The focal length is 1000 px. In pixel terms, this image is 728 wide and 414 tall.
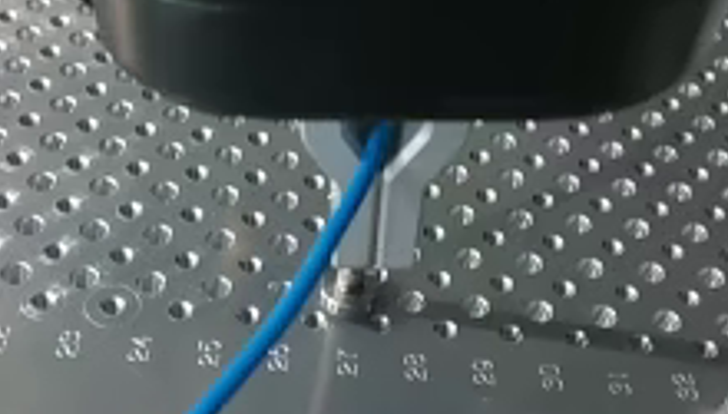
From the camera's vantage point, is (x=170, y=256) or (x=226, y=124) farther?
(x=226, y=124)

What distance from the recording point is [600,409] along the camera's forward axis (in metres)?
0.29

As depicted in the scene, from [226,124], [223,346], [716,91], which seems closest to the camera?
[223,346]

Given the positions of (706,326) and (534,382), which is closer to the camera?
(534,382)

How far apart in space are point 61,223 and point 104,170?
1.09 inches

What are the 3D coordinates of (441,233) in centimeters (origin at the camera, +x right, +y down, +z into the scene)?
(2.6, 0.9, 33.4)

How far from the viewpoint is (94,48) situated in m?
0.38

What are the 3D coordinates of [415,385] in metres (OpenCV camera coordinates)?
(0.015, 0.051, 0.289)

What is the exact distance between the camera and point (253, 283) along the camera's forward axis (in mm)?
307

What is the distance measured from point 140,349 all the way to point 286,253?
0.06 metres

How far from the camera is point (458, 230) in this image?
33.6 cm

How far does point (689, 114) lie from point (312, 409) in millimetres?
207

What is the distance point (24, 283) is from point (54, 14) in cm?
13.8

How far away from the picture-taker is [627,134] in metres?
0.39

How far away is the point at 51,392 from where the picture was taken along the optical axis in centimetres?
26.9

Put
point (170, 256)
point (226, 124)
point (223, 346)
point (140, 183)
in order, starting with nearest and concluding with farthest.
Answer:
point (223, 346) < point (170, 256) < point (140, 183) < point (226, 124)

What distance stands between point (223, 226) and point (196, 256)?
0.051ft

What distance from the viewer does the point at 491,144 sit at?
36.9cm

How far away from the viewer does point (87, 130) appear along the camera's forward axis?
34.9cm

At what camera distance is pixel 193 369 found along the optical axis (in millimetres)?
281

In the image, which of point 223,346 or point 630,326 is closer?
point 223,346

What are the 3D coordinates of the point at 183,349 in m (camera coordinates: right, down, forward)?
(-0.052, 0.041, 0.285)

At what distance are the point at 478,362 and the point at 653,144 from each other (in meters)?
0.13
